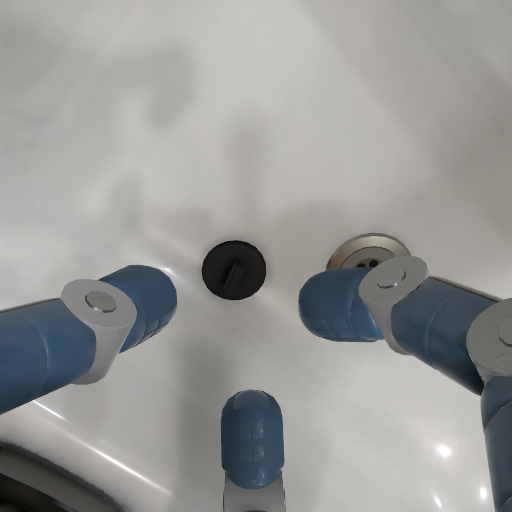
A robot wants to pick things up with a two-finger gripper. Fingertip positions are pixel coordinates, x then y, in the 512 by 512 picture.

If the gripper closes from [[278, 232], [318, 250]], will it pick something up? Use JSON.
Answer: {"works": false, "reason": "misses"}

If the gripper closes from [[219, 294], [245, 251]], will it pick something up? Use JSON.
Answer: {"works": true}

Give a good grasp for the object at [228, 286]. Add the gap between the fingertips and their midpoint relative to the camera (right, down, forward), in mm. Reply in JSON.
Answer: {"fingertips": [[211, 267], [255, 279]], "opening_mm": 29, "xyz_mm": [-14, 11, 304]}

